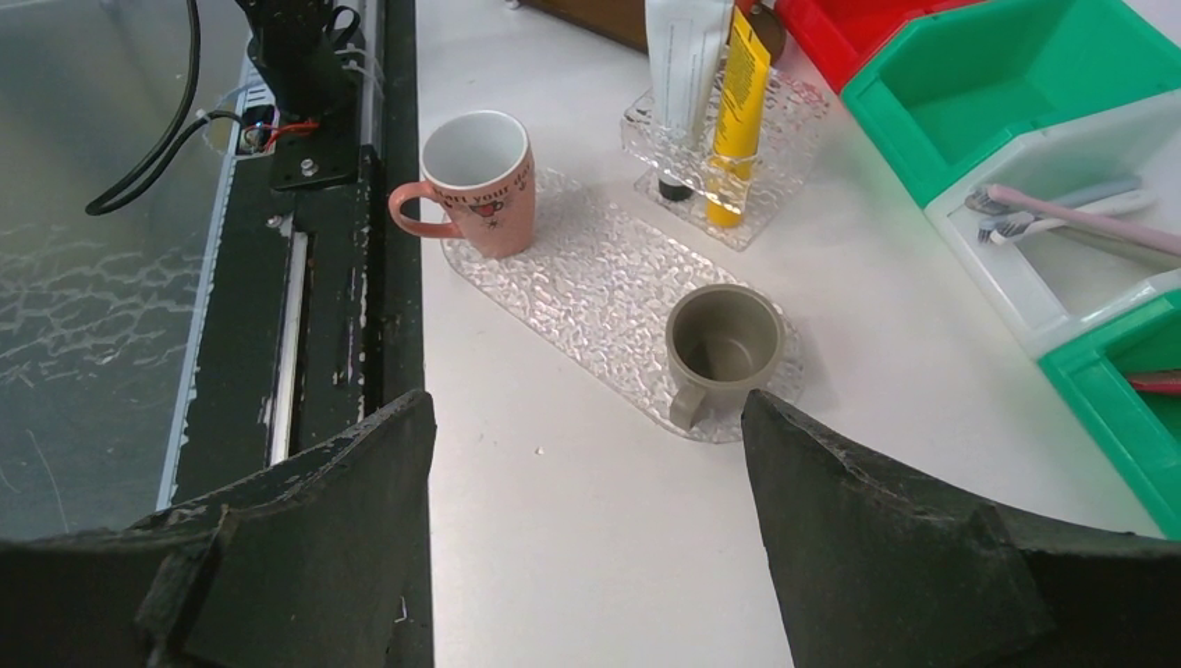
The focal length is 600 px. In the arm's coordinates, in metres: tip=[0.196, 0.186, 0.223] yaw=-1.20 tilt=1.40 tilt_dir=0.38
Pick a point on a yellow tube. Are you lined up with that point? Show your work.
Yellow tube: pixel (748, 66)
Going straight down, the gripper lands at: (629, 550)
Gap right in the picture ~ 0.079 m
Gap up in the picture ~ 0.226 m
Picture right, in the arm's axes = (cos(yaw), sin(yaw)) = (cos(-1.20), sin(-1.20)) = (0.362, -0.932)
Picture up, in the arm's axes = (-sin(yaw), cos(yaw)) = (0.932, 0.362)
Move = gap right * picture right + gap up * picture up = 0.079 * (0.362, -0.932) + 0.226 * (0.932, 0.362) = (0.239, 0.008) m
Target = tip + move = (0.196, 0.186) + (0.239, 0.008) = (0.435, 0.194) m
Distance to move = sqrt(0.239**2 + 0.008**2) = 0.239 m
Lined up (within 0.02 m)? 0.239 >= 0.02, so no
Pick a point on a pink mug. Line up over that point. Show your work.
Pink mug: pixel (478, 153)
Going straight down, the gripper lands at: (629, 550)
Gap right in the picture ~ -0.088 m
Gap up in the picture ~ 0.242 m
Picture right, in the arm's axes = (cos(yaw), sin(yaw)) = (cos(-1.20), sin(-1.20)) = (0.362, -0.932)
Picture up, in the arm's axes = (-sin(yaw), cos(yaw)) = (0.932, 0.362)
Move = gap right * picture right + gap up * picture up = -0.088 * (0.362, -0.932) + 0.242 * (0.932, 0.362) = (0.194, 0.170) m
Target = tip + move = (0.196, 0.186) + (0.194, 0.170) = (0.390, 0.356) m
Distance to move = sqrt(0.194**2 + 0.170**2) = 0.258 m
Lined up before the move (within 0.02 m)? 0.258 >= 0.02, so no
